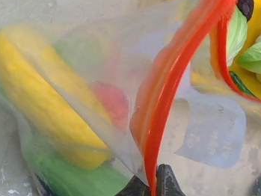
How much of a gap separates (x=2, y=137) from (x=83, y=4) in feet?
0.548

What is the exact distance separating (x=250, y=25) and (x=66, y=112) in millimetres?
367

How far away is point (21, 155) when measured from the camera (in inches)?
13.63

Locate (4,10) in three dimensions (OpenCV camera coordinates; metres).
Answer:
(-0.122, -0.086, 0.340)

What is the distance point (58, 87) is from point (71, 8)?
0.171 meters

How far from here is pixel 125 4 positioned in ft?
1.321

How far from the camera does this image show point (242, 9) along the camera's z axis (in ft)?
1.420

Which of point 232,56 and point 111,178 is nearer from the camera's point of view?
point 111,178

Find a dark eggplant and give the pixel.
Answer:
(244,4)

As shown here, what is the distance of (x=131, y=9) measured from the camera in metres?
0.406

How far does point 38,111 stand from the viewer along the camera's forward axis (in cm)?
23.4

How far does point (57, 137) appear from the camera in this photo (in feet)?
0.776

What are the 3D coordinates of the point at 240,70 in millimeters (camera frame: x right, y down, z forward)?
(169, -42, 481)

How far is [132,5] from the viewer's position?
1.333 feet

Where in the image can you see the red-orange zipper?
[176,67]

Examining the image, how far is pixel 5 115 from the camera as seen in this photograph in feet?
1.114

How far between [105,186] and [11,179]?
0.133 meters
